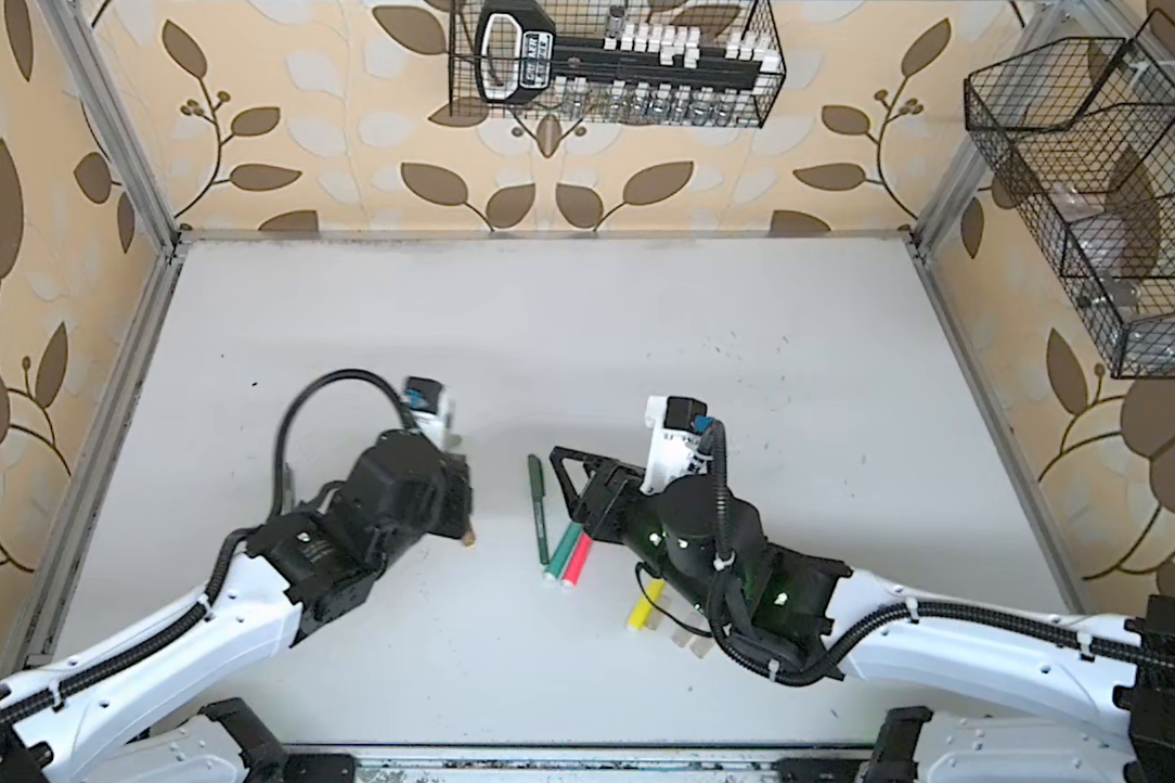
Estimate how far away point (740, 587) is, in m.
0.59
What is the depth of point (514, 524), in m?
0.93
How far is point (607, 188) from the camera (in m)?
1.20
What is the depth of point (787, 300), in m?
1.14
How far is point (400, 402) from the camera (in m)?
0.70
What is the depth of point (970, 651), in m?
0.50
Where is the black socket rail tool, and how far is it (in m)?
(641, 73), 0.844 m
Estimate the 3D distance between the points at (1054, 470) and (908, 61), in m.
0.55
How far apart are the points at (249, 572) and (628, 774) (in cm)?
45.4
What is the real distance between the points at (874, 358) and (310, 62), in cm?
85.0
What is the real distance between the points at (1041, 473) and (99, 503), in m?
1.18
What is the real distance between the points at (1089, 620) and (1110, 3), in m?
0.74
